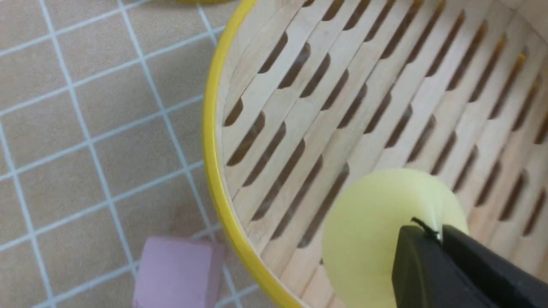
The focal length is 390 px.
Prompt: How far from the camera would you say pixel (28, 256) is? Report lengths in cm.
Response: 22.8 centimeters.

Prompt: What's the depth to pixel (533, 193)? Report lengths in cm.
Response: 21.2 centimeters.

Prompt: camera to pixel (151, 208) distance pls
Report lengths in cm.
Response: 23.5 centimeters.

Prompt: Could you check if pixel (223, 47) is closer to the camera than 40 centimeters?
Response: Yes.

